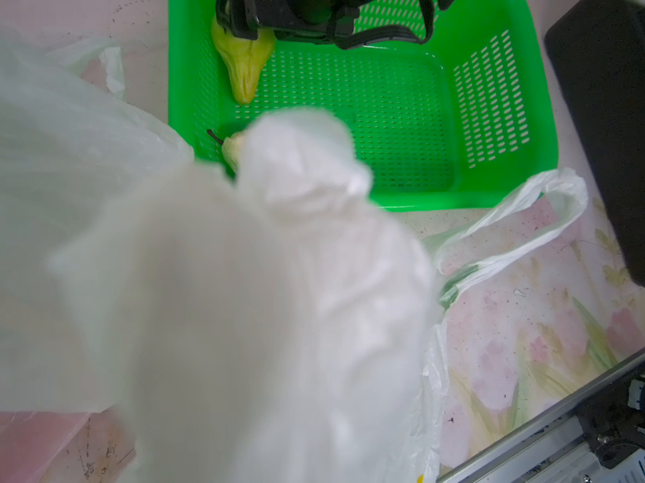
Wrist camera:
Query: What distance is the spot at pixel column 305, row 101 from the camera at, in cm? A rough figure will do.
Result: ~33 centimeters
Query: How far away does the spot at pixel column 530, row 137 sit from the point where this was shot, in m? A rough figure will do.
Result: ~0.31 meters
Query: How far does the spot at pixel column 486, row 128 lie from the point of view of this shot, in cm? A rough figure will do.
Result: ~35 centimeters
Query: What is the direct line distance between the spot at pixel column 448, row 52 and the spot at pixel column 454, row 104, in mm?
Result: ~63 millimeters
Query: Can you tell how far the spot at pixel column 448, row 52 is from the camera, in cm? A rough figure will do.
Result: ~38 centimeters
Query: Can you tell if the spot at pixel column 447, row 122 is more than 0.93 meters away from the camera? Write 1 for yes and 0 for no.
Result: 0
